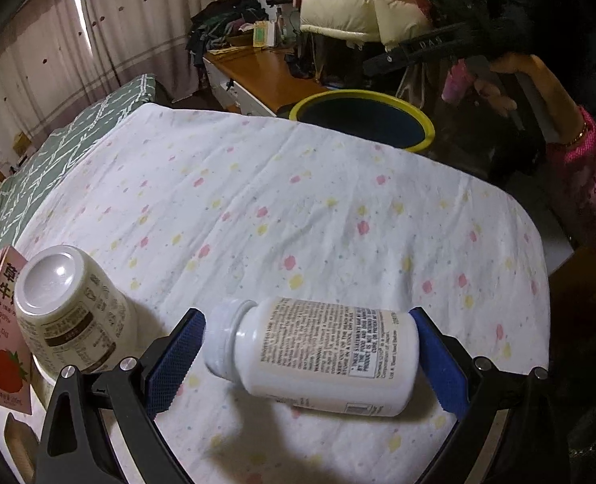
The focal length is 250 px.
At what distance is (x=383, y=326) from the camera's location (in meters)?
0.092

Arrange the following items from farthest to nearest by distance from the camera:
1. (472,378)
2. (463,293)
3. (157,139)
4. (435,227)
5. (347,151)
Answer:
(157,139), (347,151), (435,227), (463,293), (472,378)

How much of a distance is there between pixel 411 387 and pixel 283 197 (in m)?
0.155

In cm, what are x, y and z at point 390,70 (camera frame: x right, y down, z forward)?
(10.1, -19.0, 20.9)

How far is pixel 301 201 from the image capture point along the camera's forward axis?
0.609ft

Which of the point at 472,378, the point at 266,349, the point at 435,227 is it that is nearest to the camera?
the point at 472,378

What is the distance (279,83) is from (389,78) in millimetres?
469

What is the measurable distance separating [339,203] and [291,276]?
0.068 m

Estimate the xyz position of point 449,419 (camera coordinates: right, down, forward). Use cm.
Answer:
(8.5, 10.0, 9.2)

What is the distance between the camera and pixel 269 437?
0.322 ft

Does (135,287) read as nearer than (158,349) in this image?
No

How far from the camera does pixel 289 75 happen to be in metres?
0.848

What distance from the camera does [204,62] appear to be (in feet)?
5.063

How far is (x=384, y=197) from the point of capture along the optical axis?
0.598 feet

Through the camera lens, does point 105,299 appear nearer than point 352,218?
Yes

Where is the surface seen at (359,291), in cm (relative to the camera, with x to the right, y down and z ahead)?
(3.7, 3.0, 14.2)

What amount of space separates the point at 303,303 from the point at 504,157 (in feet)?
2.144

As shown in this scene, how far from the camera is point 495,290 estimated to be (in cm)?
13.1

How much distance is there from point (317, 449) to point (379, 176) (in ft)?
0.661

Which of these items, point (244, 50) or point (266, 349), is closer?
point (266, 349)

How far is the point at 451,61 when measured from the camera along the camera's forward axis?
1.076ft

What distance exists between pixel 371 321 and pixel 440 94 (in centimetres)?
59.8

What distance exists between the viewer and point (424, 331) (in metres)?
0.091
